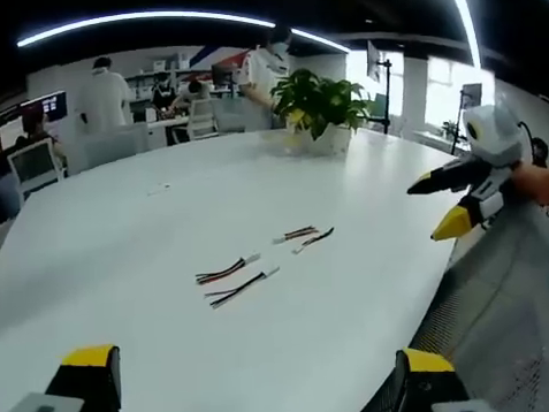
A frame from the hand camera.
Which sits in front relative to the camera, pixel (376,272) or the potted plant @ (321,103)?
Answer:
Pixel (376,272).
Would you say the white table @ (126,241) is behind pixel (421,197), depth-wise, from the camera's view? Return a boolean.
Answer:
False
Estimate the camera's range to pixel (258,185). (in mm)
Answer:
576mm.
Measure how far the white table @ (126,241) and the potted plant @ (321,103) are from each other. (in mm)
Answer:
713mm.
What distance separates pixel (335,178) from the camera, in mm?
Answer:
637mm.
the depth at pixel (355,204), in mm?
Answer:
496mm.
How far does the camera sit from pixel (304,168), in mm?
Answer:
719mm.
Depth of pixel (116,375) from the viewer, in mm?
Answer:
67mm.
